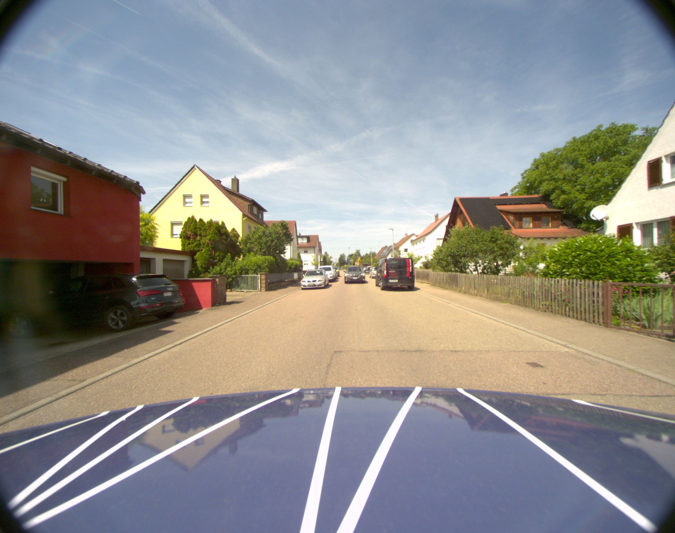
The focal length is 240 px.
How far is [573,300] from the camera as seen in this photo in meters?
5.93

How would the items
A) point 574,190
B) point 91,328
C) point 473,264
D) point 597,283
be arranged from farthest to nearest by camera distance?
point 574,190 > point 473,264 > point 91,328 > point 597,283

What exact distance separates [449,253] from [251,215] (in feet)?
64.9

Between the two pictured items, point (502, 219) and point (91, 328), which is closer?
point (91, 328)

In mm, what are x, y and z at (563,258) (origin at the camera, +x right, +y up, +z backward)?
(6515, 320, -6858)

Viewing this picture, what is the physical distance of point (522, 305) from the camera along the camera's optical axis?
7.75 m

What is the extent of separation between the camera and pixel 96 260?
25.9ft

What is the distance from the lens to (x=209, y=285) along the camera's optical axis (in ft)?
30.7

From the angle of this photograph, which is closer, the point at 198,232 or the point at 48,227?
the point at 48,227

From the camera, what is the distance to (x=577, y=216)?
82.6ft

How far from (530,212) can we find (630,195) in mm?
13371

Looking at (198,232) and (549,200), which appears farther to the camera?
(549,200)

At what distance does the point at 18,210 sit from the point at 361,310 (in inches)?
389

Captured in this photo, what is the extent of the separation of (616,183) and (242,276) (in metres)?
33.2

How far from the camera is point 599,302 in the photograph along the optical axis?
17.5 ft

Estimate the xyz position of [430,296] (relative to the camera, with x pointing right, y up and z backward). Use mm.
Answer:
(4753, -1398, -12270)

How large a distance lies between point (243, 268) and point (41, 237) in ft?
29.6

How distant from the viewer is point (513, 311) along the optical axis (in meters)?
7.77

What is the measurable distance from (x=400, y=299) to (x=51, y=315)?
12.0 metres

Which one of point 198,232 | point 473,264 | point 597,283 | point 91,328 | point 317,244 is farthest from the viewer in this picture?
point 317,244

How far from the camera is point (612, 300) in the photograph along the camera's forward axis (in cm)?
573

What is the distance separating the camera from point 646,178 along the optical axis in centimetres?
1080

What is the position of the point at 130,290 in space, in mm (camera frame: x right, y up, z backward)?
(-5864, -610, -6681)
